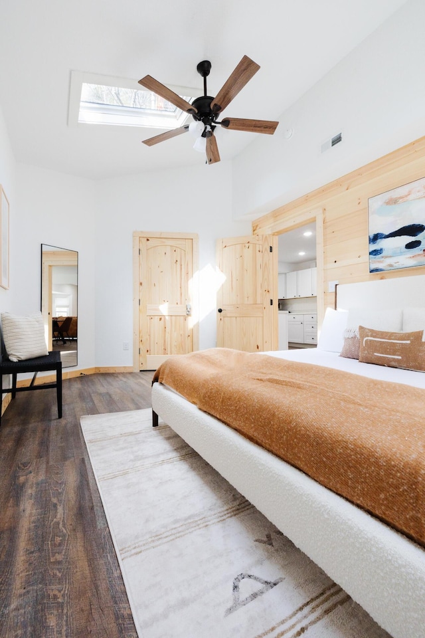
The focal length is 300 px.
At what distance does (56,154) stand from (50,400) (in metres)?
3.02

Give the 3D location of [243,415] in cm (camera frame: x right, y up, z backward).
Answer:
(13, -41, -129)

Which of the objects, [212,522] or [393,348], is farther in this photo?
[393,348]

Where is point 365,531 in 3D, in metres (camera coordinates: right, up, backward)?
(0.38, -0.52, -0.75)

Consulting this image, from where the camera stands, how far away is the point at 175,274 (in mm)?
4902

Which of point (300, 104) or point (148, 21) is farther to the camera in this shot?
point (300, 104)

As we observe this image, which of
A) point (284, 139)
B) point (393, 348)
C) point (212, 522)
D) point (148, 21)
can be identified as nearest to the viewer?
point (212, 522)

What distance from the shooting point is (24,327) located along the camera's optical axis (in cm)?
285

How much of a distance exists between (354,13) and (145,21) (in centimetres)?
168

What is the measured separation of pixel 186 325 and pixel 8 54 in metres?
3.55

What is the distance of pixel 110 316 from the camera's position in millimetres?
4723

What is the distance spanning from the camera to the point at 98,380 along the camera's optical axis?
4113 millimetres

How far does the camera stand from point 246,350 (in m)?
4.73

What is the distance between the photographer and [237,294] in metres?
4.81

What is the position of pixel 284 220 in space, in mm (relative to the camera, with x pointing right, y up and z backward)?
(1036, 1418, -4359)

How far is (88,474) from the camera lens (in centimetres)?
169

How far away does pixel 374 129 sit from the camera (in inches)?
104

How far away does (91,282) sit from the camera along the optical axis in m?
4.67

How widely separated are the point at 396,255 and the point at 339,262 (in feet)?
2.32

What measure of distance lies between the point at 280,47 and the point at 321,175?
3.95 feet

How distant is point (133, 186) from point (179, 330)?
2.41 m

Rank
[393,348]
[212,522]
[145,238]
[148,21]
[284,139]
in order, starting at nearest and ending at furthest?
[212,522], [393,348], [148,21], [284,139], [145,238]

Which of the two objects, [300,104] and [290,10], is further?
[300,104]
